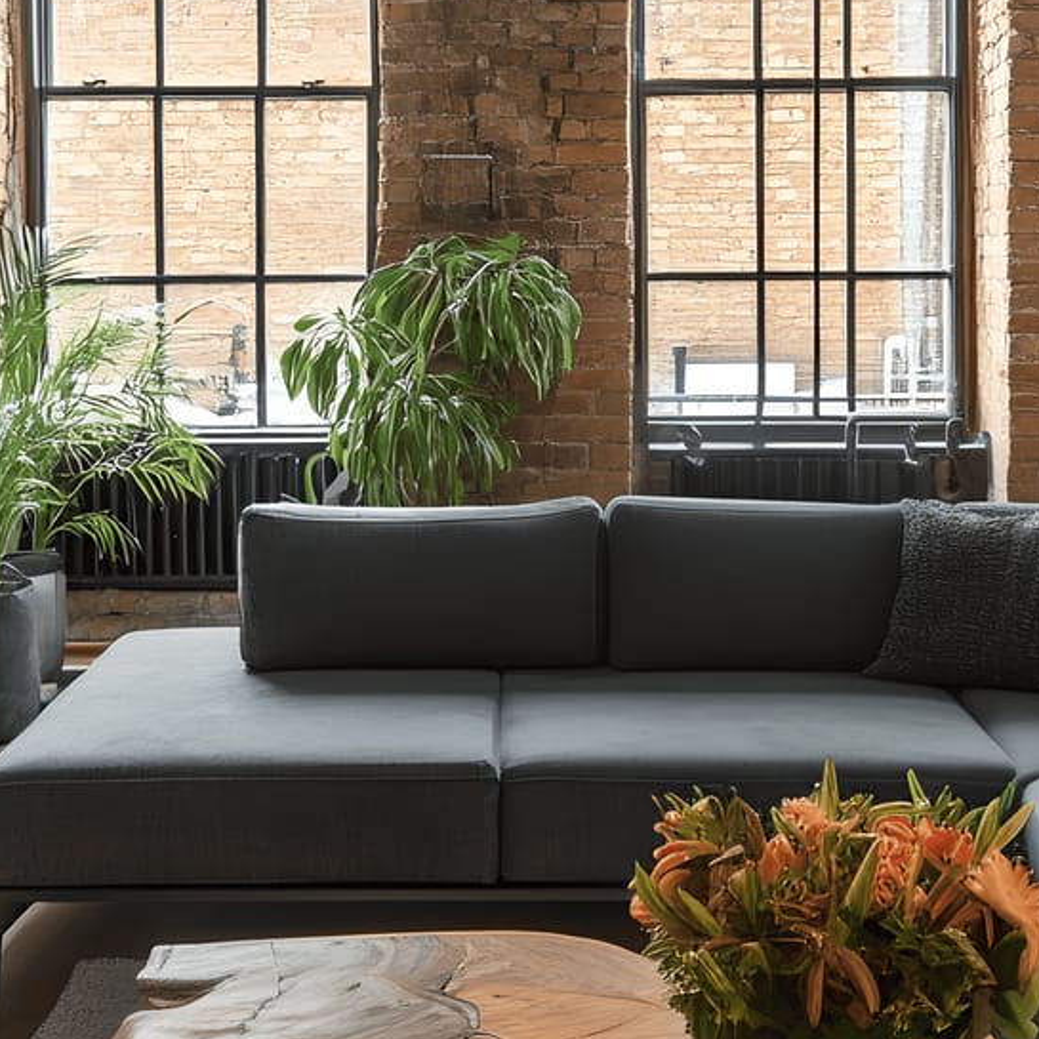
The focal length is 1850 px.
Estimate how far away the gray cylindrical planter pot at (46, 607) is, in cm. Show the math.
Opposite edges: (19, 551), (59, 685)
Physical size ≈ 42.1 cm
Size in pixels = √((59 − 19)² + (685 − 551)²) = 140 px
Distance from the camera = focal length × physical size ÷ size in pixels = 1850 × 42.1 ÷ 140 = 556.3 cm
